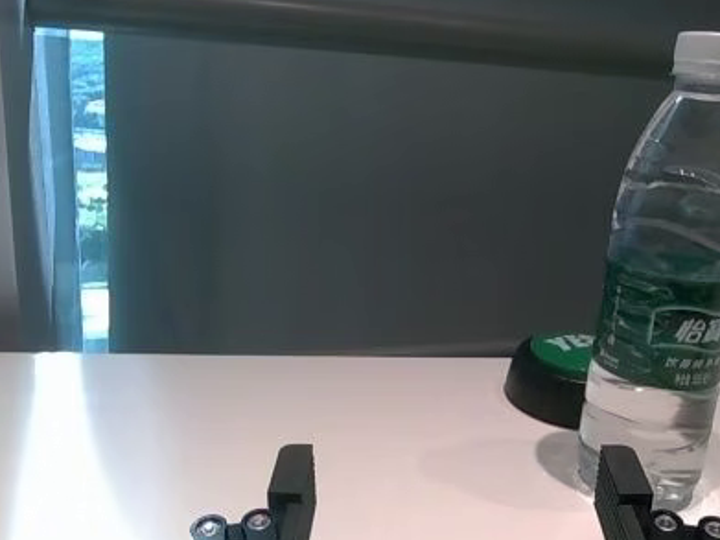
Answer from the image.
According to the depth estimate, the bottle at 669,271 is 29.8 centimetres from the camera.
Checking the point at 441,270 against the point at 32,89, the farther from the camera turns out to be the point at 441,270.
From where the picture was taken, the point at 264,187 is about 95.2 centimetres away.
